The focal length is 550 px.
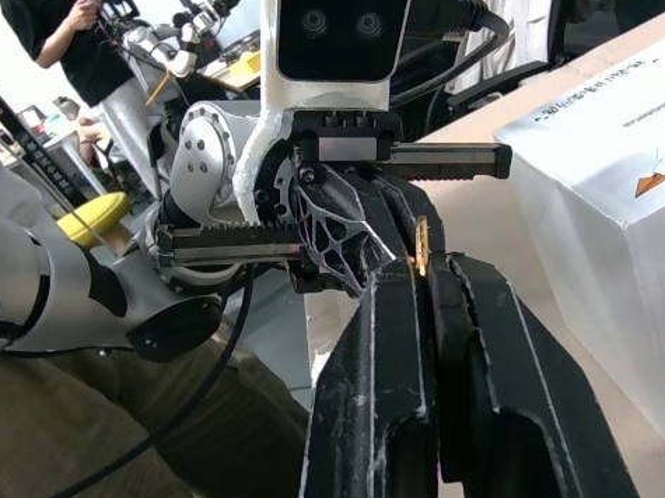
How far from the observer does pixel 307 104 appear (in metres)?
0.195

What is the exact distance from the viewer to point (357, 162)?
17.3 centimetres

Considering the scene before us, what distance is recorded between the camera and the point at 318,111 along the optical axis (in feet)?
0.605

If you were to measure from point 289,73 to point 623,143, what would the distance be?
139 mm

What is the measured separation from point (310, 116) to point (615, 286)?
0.140 metres

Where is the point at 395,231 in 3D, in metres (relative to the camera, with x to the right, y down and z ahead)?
(0.015, -0.004, 0.126)

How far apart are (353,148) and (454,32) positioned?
0.199 feet

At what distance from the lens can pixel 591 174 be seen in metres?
0.214

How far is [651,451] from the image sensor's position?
25.9cm

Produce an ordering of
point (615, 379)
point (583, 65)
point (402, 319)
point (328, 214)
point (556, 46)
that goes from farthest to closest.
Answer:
point (556, 46) > point (583, 65) > point (615, 379) > point (328, 214) > point (402, 319)

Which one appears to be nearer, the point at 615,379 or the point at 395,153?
the point at 395,153

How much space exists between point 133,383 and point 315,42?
1.854ft

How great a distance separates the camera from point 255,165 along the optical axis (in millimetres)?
199

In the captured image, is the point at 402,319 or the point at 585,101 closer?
the point at 402,319

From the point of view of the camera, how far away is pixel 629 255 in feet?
0.612

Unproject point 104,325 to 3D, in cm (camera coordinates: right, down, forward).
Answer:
(-14.0, 4.7, 34.8)

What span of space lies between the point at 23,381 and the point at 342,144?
0.411 meters

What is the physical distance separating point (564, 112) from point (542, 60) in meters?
0.994

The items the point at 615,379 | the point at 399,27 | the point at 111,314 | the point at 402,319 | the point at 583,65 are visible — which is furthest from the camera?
the point at 583,65

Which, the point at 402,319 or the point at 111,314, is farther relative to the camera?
the point at 111,314

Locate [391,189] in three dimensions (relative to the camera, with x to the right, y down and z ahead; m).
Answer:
(0.016, -0.016, 0.149)

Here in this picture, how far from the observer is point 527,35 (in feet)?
3.896

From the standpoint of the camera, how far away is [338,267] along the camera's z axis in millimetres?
143
